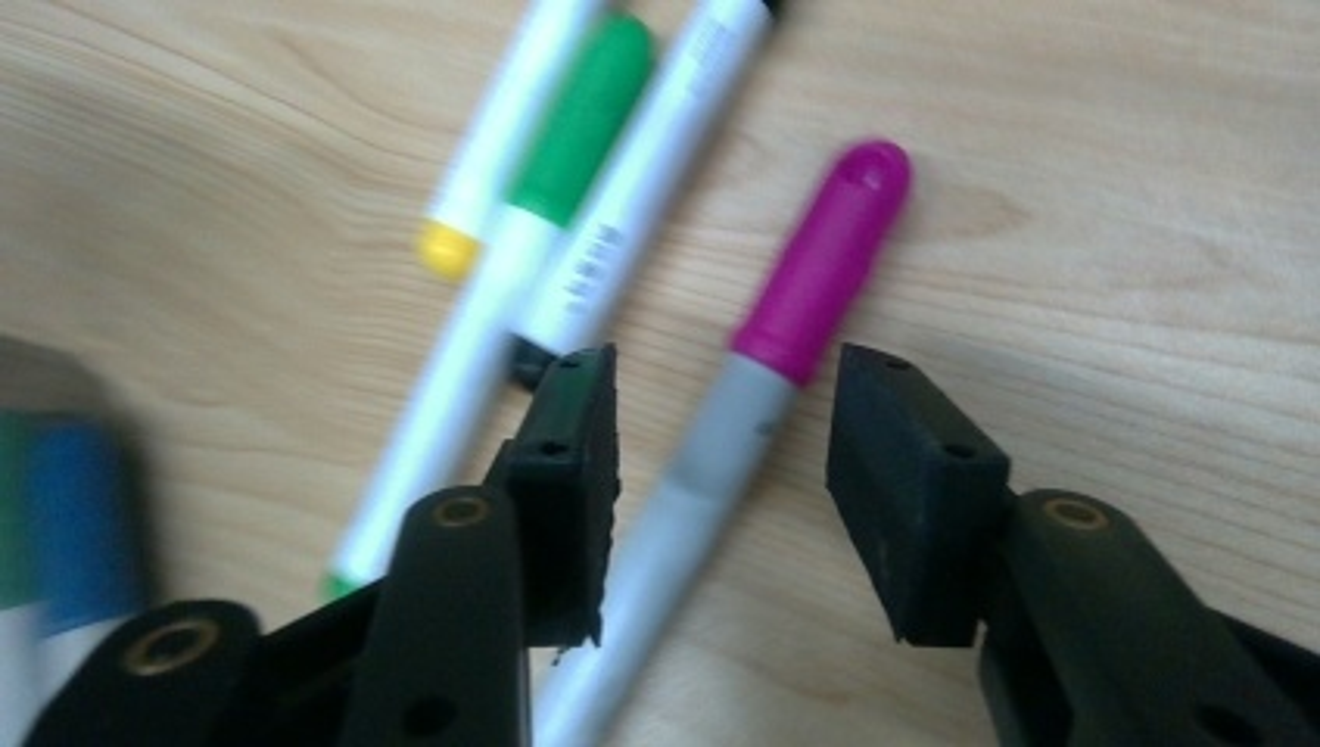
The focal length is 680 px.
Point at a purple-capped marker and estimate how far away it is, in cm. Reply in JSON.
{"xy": [782, 340], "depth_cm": 12.2}
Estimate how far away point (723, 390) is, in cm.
12.3
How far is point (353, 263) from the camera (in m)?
0.16
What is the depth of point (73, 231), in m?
0.19
